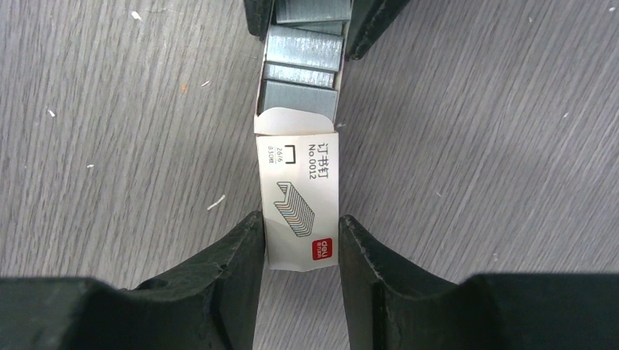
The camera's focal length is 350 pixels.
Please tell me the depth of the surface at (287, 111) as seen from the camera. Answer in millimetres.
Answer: roughly 122 millimetres
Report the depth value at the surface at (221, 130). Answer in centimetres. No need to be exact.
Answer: roughly 14 centimetres
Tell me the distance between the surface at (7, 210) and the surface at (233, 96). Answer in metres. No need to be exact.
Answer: roughly 0.10 metres
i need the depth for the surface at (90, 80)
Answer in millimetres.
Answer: roughly 128 millimetres
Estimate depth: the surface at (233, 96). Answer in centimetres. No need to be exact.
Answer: roughly 14 centimetres
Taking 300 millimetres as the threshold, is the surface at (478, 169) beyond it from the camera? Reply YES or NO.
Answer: NO
